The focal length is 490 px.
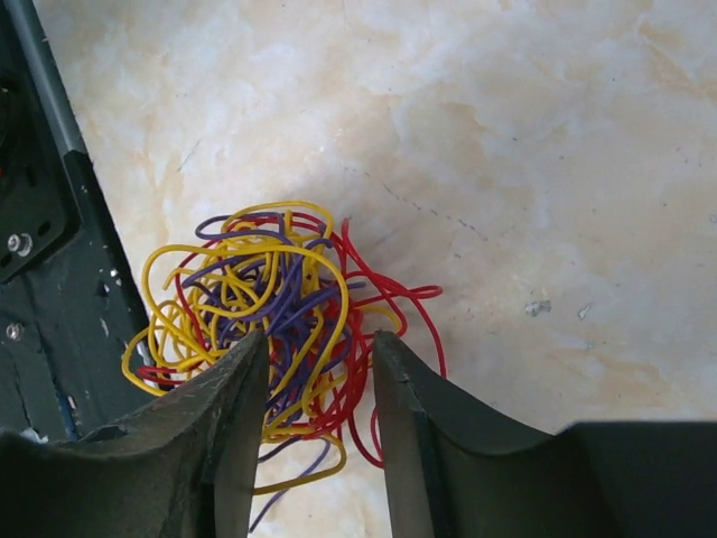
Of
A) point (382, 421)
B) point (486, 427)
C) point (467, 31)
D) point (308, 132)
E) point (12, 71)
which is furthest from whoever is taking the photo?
point (12, 71)

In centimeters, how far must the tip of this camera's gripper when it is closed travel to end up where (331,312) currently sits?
3.0

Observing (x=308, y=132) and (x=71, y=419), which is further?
(x=71, y=419)

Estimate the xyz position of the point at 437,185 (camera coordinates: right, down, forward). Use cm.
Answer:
(3.1, -3.4, 19.7)

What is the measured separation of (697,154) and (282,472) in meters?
0.199

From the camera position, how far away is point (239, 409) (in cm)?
9.6

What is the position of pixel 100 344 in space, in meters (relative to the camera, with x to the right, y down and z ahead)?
(-0.138, 0.040, 0.251)

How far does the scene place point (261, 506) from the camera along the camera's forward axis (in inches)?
8.32

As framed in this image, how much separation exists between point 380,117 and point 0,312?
0.249 metres

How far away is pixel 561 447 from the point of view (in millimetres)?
39

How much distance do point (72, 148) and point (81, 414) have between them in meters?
0.152

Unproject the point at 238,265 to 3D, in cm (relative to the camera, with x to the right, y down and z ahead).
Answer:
(-4.6, -0.2, 18.5)

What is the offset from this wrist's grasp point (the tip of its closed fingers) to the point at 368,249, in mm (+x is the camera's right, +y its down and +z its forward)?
(15, -30, 56)

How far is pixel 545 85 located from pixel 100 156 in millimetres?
231

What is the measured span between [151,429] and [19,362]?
254 mm

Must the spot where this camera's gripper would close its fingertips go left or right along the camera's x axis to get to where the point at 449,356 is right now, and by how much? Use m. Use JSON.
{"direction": "right", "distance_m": 0.046}

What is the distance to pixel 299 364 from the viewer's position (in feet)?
0.564

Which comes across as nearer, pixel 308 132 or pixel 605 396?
pixel 605 396

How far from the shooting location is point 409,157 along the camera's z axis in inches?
7.94

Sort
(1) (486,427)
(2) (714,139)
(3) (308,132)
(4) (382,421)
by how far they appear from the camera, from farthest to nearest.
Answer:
(3) (308,132)
(2) (714,139)
(4) (382,421)
(1) (486,427)

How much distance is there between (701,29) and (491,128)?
7.4 cm

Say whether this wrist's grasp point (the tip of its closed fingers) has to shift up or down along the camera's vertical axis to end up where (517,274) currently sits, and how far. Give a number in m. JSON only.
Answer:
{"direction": "up", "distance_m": 0.020}

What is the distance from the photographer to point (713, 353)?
0.160 metres

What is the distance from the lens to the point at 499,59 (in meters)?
0.193

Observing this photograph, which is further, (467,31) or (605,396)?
(467,31)

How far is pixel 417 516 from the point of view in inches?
3.08

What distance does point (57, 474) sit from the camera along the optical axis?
0.038m
